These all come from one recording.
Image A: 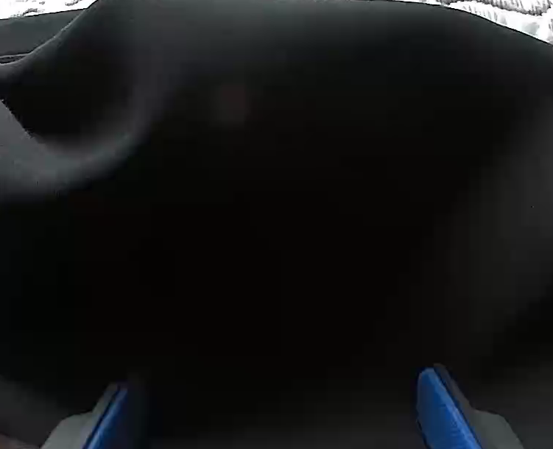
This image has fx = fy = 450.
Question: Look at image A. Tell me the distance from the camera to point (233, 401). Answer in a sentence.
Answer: The depth is 4.4 in.

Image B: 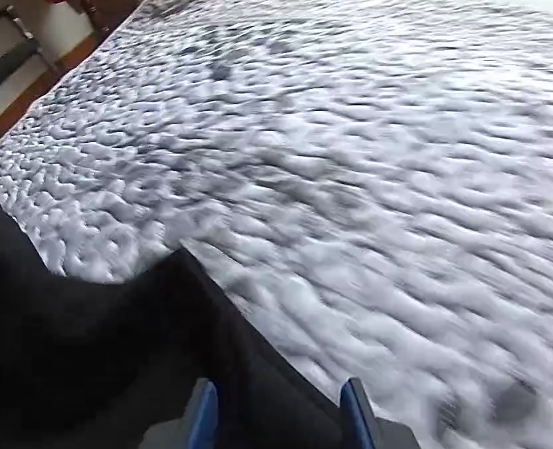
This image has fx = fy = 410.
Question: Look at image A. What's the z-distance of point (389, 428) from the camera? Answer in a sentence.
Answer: It's 4.1 in away.

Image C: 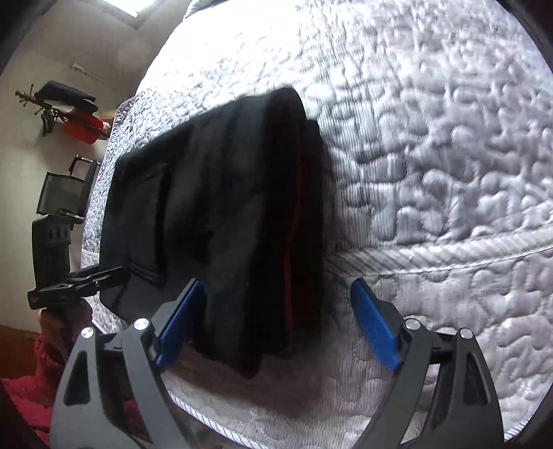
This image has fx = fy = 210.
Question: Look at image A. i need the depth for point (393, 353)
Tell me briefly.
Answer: Looks like 4.3 in.

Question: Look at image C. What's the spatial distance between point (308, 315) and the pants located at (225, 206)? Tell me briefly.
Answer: approx 3.5 in

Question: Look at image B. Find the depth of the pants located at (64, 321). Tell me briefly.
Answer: Approximately 6.6 in.

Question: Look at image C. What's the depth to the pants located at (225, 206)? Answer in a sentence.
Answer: I'd estimate 4.7 in.

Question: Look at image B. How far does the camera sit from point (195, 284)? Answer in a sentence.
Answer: I'd estimate 7.1 in.

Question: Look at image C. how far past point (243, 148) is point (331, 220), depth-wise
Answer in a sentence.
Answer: Depth difference is 1.2 in.

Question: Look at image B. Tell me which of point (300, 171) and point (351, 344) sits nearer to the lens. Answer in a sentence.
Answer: The closer one is point (351, 344).

